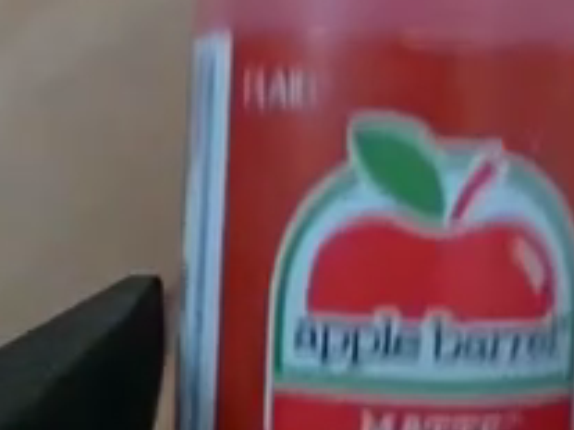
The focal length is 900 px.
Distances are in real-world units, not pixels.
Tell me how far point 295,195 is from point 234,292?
0.011 meters

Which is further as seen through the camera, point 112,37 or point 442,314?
point 112,37

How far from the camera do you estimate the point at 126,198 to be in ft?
0.411

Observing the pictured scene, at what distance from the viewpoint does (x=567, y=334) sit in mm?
83

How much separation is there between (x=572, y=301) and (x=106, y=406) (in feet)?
0.151

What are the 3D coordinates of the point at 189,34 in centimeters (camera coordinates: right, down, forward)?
(-1.3, -2.5, 12.4)

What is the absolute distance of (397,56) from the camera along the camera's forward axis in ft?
0.254

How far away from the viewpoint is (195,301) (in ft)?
0.296

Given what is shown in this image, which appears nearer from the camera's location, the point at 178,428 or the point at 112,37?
the point at 178,428

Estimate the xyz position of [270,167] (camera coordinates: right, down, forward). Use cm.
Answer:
(-0.1, -0.4, 8.2)

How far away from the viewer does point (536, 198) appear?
0.080 meters

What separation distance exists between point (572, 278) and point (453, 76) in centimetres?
2.2

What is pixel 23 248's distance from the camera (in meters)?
0.125

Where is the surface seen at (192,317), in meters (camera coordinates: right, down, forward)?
(-0.009, 0.010, 0.091)

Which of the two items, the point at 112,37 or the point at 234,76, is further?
the point at 112,37

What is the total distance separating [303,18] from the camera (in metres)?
0.080

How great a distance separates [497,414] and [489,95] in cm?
2.8

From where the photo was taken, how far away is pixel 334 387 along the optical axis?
0.081m

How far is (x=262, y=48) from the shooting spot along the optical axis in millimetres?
82
